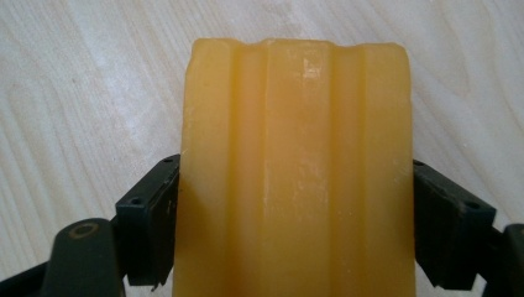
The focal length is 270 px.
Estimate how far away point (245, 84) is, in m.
0.079
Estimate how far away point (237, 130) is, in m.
0.078
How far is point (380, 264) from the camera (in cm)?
7.6
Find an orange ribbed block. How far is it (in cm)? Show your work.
Location: (295, 219)
Edges: (181, 168), (410, 168)
Apparent size = 410 - 181 = 229 px
Actual size: about 6.8 cm
Depth = focal length * actual size / apparent size = 270 * 6.8 / 229 = 8.0 cm
